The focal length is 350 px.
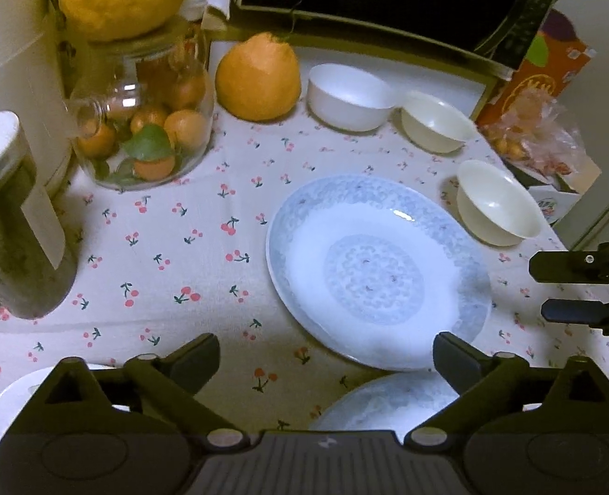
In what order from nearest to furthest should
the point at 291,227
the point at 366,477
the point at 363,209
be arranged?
the point at 366,477, the point at 291,227, the point at 363,209

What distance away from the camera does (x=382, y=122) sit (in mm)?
377

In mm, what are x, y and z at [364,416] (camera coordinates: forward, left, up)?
(174, -32, -94)

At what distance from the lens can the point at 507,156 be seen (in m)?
0.619

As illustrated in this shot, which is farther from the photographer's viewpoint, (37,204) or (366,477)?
(37,204)

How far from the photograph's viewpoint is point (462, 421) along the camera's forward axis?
0.060 metres

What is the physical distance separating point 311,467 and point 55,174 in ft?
0.925

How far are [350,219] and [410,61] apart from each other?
0.311 meters

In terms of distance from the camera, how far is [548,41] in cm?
45.3

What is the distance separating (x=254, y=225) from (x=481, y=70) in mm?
484

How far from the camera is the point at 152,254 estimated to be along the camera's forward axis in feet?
0.745

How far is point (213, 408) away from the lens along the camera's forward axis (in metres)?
0.173

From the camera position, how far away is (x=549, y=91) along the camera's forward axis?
600mm

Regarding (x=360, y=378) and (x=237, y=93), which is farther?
(x=237, y=93)

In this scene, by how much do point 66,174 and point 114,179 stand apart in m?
0.062

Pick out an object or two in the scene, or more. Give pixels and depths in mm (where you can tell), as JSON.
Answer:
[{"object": "small cream bowl", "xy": [435, 123]}, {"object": "cherry-print tablecloth", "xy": [166, 246], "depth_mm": 233}, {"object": "blue-patterned plate", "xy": [375, 267], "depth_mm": 255}, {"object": "white bowl", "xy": [350, 95]}, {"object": "dark jar", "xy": [8, 218]}, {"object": "snack bag", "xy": [533, 135], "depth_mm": 578}]

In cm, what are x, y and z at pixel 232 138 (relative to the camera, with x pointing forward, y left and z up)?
(32.1, 7.1, 10.5)

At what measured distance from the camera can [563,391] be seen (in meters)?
0.061
